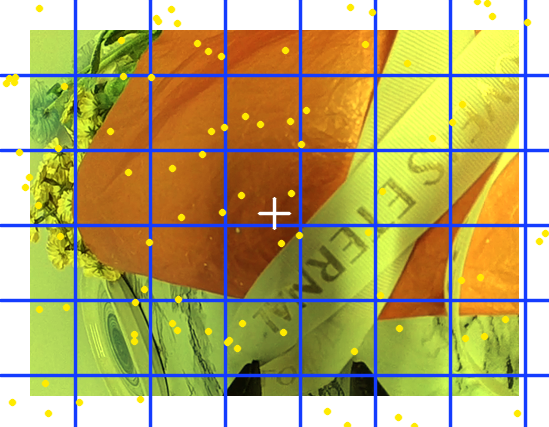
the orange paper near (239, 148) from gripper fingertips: 8.0 centimetres.
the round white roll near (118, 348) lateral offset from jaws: 20.1 centimetres left.
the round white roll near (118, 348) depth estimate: 24.2 centimetres.
